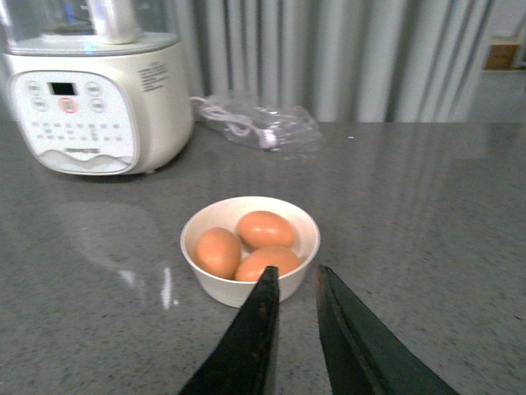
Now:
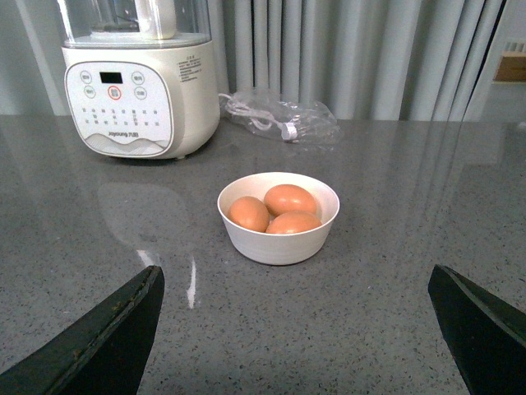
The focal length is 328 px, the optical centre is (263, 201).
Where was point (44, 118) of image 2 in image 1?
[2, 124]
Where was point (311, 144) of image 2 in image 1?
[292, 152]
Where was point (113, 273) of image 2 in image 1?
[63, 325]
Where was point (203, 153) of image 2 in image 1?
[175, 165]
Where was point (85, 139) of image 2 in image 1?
[37, 156]
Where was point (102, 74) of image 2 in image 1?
[53, 85]
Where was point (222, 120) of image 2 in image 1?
[196, 125]
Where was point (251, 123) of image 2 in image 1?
[227, 129]
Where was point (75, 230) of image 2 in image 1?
[23, 267]
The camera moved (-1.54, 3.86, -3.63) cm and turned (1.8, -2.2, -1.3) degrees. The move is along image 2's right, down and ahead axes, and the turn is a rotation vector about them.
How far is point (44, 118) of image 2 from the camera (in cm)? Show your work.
In image 1: (2, 124)
Lens distortion: small
Corrected for the turn = (2, 124) rotated by (-1.8, 2.2, 1.3) degrees = (25, 131)
Shift in x = 25 - 44 = -19 px
Pixels from centre = 25 - 263 = -238 px
Depth = (focal length * move right - pixels from centre * move ahead) / shift = (328 * (-1.54) - (-238) * (-3.63)) / (-19) = (-505.12 - 863.94) / (-19) = -1369.06 / (-19) = 72.1 cm
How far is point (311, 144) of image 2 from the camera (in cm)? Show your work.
In image 1: (292, 152)
Lens distortion: small
Corrected for the turn = (292, 152) rotated by (-1.8, 2.2, 1.3) degrees = (306, 163)
Shift in y = 163 - 144 = 19 px
Pixels from centre = 163 - 201 = -38 px
Depth = (focal length * move down - pixels from centre * move ahead) / shift = (328 * 3.86 - (-38) * (-3.63)) / 19 = (1266.08 - 137.94) / 19 = 1128.14 / 19 = 59.4 cm
